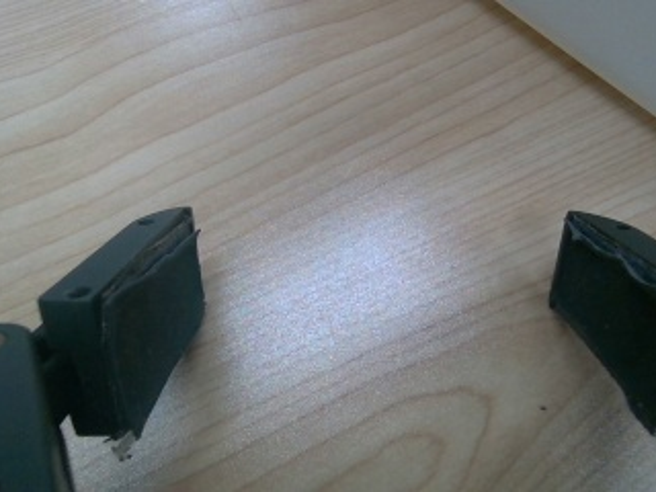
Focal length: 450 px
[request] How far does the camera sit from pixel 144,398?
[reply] 7.8 cm
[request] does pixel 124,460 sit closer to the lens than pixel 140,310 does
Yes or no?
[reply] no
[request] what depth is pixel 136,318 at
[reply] 7.5 cm
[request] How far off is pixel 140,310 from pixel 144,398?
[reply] 1.6 cm
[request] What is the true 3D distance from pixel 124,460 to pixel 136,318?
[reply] 4.2 cm
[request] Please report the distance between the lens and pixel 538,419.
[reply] 10.0 cm
